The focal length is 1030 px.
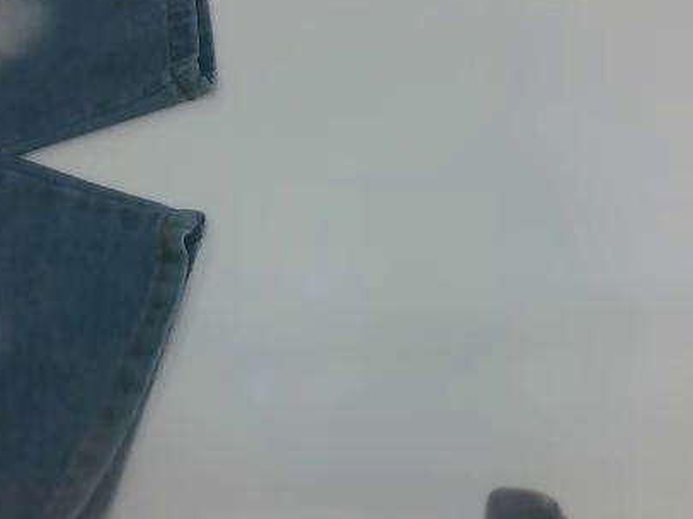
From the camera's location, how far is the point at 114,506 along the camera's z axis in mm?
431

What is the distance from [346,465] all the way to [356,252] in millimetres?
110

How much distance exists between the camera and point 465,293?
47.8cm

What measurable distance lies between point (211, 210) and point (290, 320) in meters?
0.078

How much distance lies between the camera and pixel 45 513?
1.402 ft

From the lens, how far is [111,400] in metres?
0.458

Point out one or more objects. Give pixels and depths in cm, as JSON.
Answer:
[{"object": "leg hems", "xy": [133, 376], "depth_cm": 46.4}]

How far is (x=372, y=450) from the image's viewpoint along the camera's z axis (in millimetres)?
437

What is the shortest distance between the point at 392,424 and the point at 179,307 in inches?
4.70

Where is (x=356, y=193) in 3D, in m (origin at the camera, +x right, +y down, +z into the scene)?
(0.005, -0.033, 0.513)

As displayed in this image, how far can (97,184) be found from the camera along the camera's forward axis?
1.746ft

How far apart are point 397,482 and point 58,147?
25.8 centimetres

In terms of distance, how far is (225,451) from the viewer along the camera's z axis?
0.442 metres

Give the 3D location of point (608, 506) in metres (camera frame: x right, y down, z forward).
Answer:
(0.104, 0.098, 0.414)

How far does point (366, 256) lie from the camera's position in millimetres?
494
